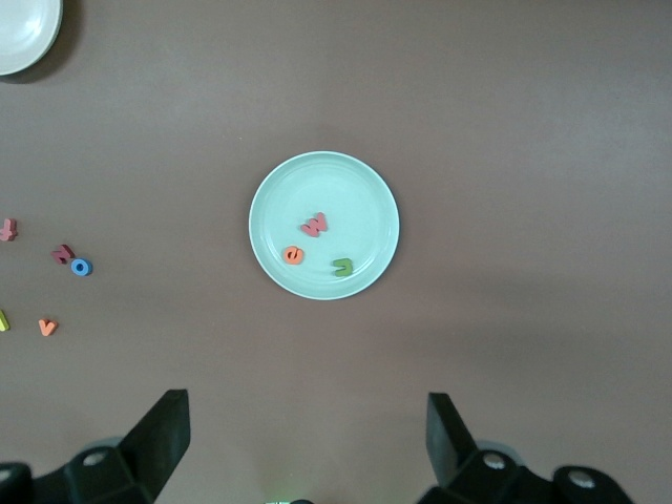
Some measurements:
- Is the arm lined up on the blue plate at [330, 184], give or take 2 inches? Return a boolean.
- false
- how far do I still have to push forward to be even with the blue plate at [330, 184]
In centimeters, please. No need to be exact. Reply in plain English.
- In the pointing direction, the distance still to close between the jaws and the blue plate at [330, 184] is 40 centimeters.
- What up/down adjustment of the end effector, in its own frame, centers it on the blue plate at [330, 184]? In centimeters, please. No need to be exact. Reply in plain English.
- The up/down offset of the blue plate at [330, 184] from the tool axis, in the tool frame, is 11 centimeters up.
